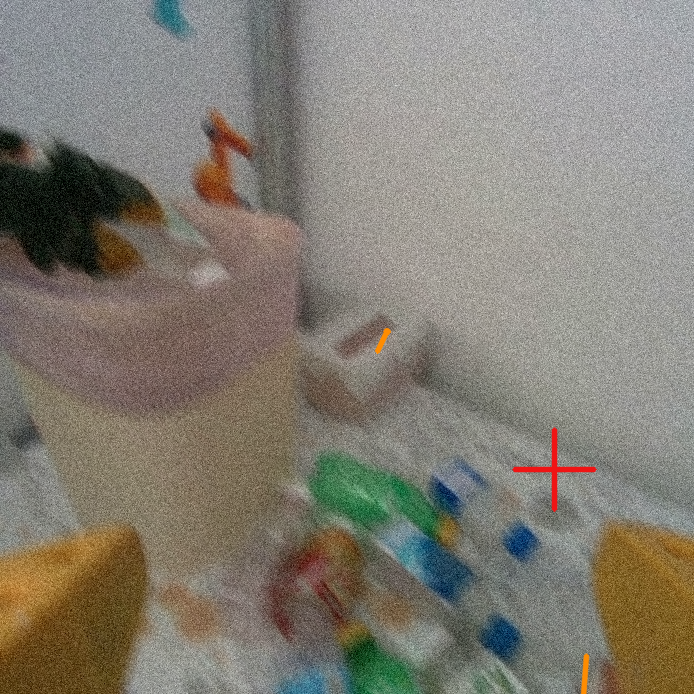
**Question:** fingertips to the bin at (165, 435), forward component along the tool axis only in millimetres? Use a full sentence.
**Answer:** Measured along the approach axis, the fingertips are short of the bin at (165, 435) by 312 mm.

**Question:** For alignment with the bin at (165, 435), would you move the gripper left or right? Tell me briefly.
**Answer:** The bin at (165, 435) is positioned to the gripper's left.

